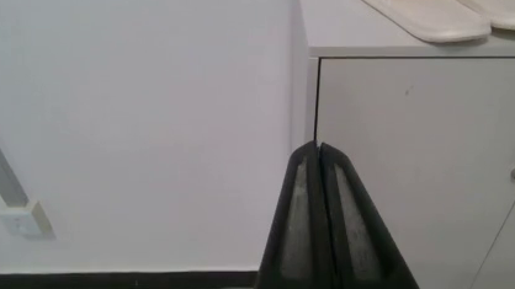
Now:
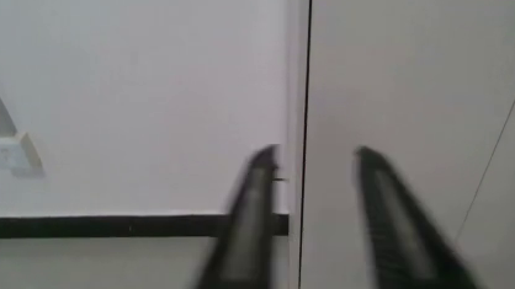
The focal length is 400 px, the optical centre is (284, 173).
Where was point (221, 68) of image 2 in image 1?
[225, 148]
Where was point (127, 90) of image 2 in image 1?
[135, 166]
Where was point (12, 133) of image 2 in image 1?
[24, 203]
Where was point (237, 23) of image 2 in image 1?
[241, 111]
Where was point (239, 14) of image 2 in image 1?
[244, 102]
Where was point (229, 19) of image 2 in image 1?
[234, 107]
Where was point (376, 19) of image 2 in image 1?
[375, 166]
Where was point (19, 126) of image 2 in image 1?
[30, 195]
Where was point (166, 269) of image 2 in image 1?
out of view
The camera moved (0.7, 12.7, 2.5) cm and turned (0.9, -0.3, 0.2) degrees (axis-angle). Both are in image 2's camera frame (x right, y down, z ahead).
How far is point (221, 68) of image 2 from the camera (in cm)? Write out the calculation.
Same point in image 1: (225, 148)
Lens distortion: small
With the camera's turn undone = (225, 148) rotated by (-0.9, 0.3, -0.2) degrees = (227, 155)
Disparity in y = 155 - 68 = 87 px
Pixels from centre = 155 - 173 = -18 px
Depth = (focal length * move down - pixels from centre * move ahead) / disparity = (400 * 12.7 - (-18) * 2.5) / 87 = (5080 - (-45)) / 87 = 5125 / 87 = 58.9 cm
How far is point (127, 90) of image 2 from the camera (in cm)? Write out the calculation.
Same point in image 1: (135, 166)
Lens distortion: small
With the camera's turn undone = (135, 166) rotated by (-0.9, 0.3, -0.2) degrees = (137, 173)
Disparity in y = 173 - 90 = 83 px
Pixels from centre = 173 - 173 = 0 px
Depth = (focal length * move down - pixels from centre * move ahead) / disparity = (400 * 12.7 - 0 * 2.5) / 83 = (5080 - 0) / 83 = 5080 / 83 = 61.2 cm
